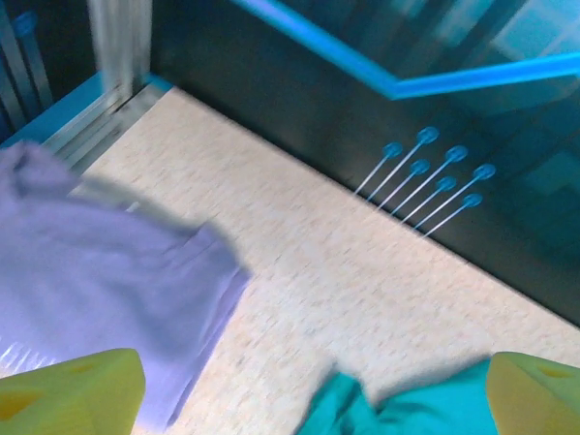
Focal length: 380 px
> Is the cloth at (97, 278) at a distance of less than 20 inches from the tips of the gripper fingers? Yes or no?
Yes
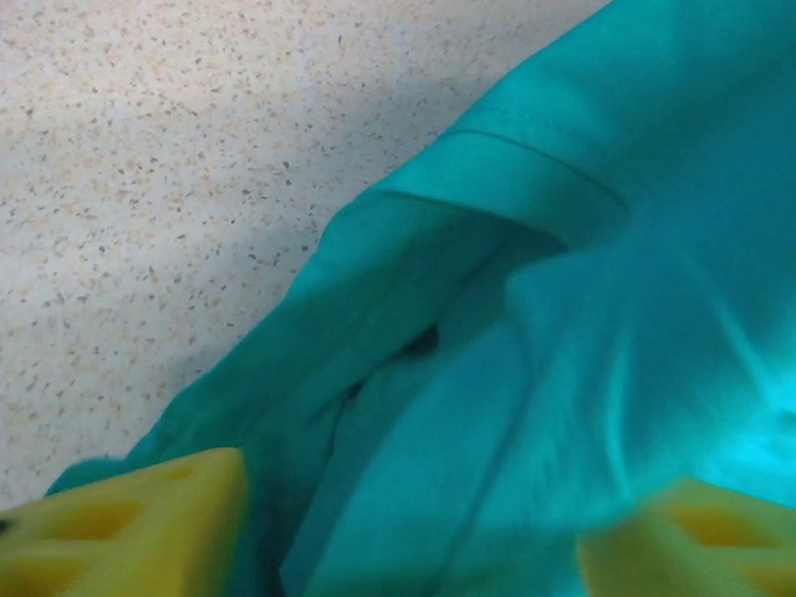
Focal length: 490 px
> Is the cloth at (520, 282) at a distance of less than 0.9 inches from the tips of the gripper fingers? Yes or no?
No
